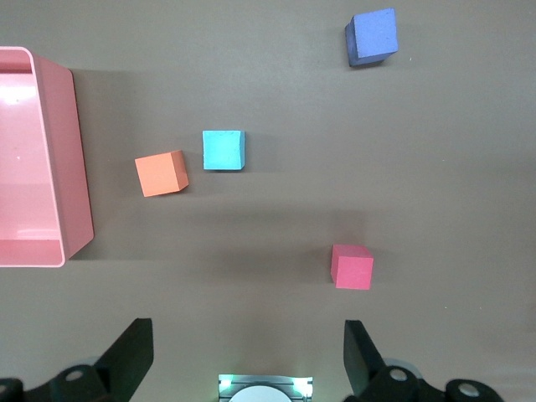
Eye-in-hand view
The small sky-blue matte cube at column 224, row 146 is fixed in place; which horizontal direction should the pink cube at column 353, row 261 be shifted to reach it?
left
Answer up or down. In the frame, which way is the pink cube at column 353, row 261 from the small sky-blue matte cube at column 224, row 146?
down
